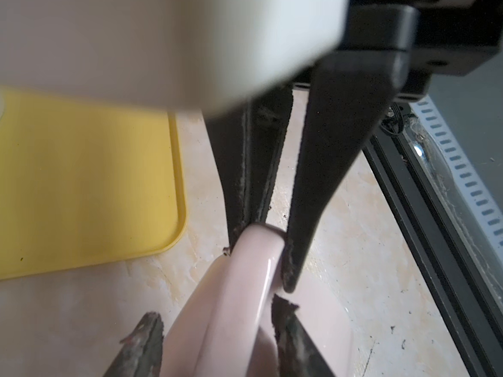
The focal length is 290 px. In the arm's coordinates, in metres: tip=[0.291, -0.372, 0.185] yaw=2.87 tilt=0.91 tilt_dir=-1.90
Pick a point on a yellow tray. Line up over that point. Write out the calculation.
Yellow tray: pixel (76, 167)
Going straight down, the gripper lands at: (215, 330)
Offset right in the image ~ -0.125 m
Offset up in the image ~ 0.128 m
Image right, in the arm's axes = (cos(yaw), sin(yaw)) = (cos(2.87), sin(2.87)) = (-0.963, 0.268)
Image up, in the arm's axes = (-sin(yaw), cos(yaw)) = (-0.268, -0.963)
Move = offset right * image right + offset up * image up = -0.125 * (-0.963, 0.268) + 0.128 * (-0.268, -0.963) = (0.086, -0.157) m
Target = tip + move = (0.291, -0.372) + (0.086, -0.157) = (0.377, -0.529) m
Length of the move = sqrt(0.086**2 + (-0.157)**2) = 0.179 m
Lined up before moving (within 0.02 m)? 0.179 >= 0.02, so no
